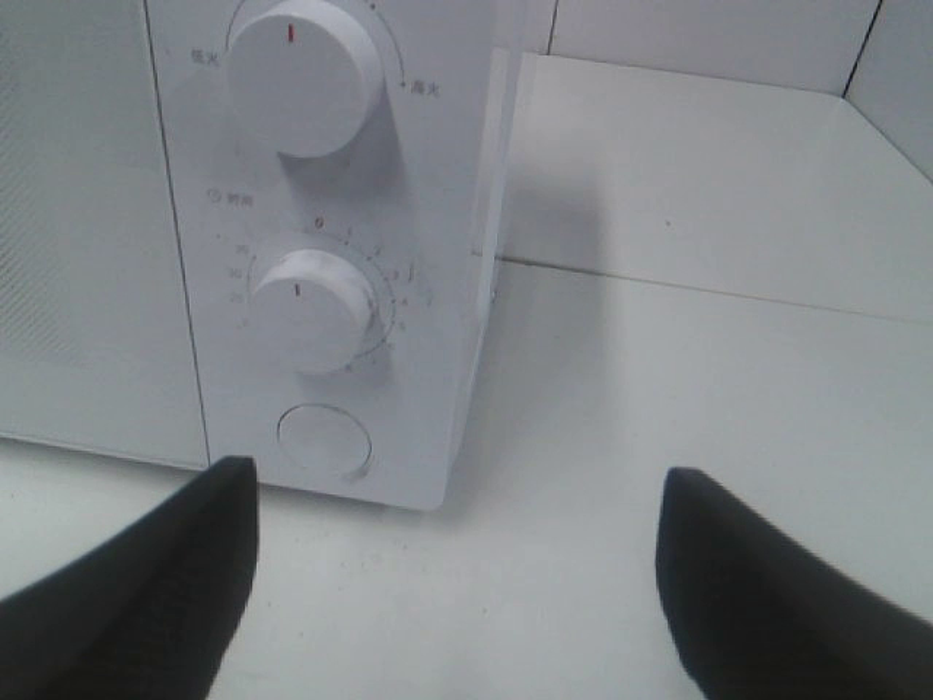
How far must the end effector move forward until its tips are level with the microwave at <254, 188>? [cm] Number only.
12
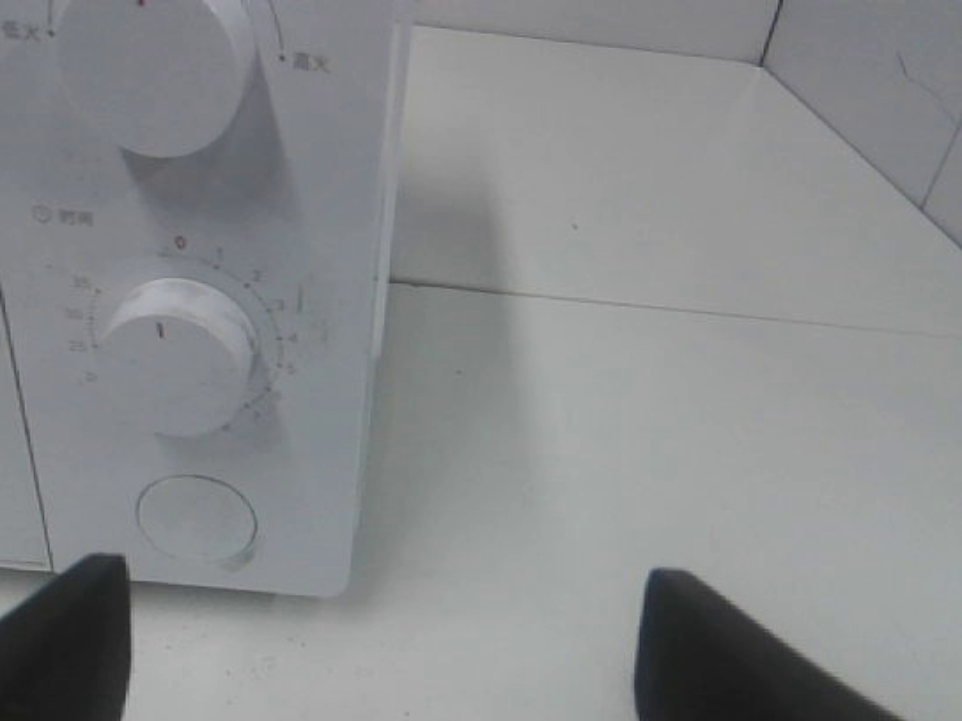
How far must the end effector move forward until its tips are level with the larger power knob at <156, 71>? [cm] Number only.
9
